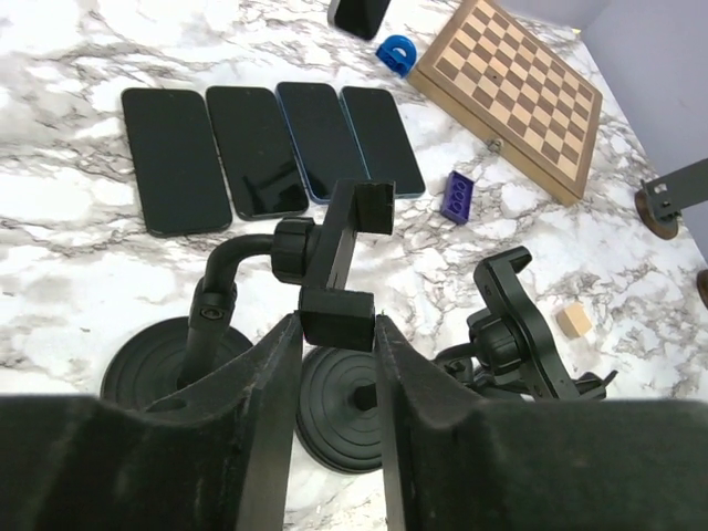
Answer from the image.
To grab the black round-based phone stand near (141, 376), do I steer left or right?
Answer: left
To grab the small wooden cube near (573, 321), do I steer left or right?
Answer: right
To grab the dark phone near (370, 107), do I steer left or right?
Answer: right
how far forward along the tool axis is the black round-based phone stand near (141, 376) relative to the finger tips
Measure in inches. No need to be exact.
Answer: 2 in
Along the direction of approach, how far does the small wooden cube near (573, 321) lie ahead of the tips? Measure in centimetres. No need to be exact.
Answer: 19 cm
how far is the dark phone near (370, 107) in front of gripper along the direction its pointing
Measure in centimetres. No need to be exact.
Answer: 39 cm
